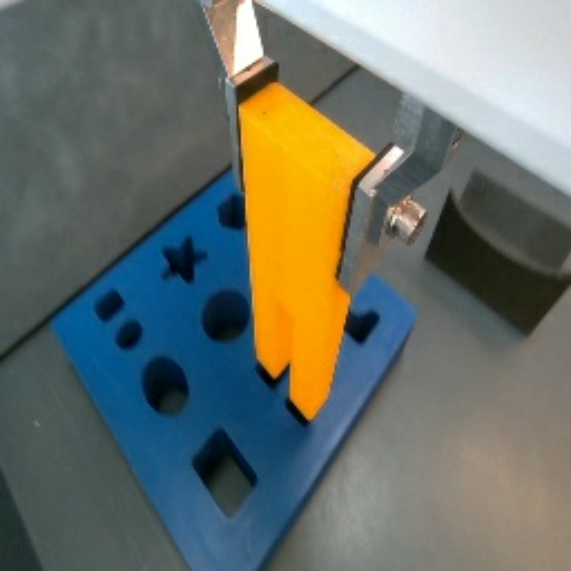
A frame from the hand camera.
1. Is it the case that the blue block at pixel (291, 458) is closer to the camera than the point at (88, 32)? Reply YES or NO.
YES
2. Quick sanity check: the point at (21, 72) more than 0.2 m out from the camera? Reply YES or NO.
YES
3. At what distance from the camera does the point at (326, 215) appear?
0.125 m
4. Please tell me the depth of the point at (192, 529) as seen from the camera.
0.227 m
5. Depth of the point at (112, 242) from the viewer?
0.393 m
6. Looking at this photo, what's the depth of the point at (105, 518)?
0.274 m
